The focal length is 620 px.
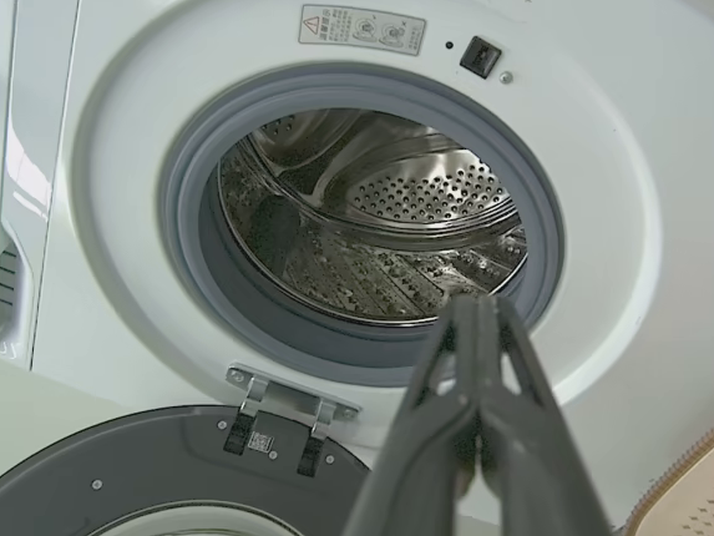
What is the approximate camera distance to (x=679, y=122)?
39.2cm

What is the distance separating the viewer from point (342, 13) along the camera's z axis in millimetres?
412

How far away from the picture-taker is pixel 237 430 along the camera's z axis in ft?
2.075

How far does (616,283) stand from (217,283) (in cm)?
36.1

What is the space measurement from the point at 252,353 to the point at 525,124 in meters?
0.366

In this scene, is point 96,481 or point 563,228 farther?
point 96,481

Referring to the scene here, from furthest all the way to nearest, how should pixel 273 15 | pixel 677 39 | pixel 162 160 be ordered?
pixel 162 160 > pixel 273 15 > pixel 677 39

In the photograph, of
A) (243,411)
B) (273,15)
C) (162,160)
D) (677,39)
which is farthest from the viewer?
(243,411)

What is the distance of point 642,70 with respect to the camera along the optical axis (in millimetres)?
375

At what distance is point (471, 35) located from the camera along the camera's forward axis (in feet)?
1.318

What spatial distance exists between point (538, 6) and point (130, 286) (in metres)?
0.440

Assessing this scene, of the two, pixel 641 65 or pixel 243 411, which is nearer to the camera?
pixel 641 65

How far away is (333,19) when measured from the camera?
416mm

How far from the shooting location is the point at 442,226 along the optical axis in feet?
3.147

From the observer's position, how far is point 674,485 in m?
0.532

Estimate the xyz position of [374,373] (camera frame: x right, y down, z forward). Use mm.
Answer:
(18, 109, 647)

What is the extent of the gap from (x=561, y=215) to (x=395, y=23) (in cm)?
19.5

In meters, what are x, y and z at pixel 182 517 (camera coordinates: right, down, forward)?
(-0.154, 0.224, 0.581)

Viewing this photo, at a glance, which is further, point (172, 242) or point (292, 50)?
point (172, 242)

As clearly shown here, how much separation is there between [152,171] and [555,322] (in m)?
0.362

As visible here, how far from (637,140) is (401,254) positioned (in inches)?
23.04

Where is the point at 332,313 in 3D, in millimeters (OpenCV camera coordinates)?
(-26, 49, 691)

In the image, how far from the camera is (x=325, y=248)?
0.940 meters
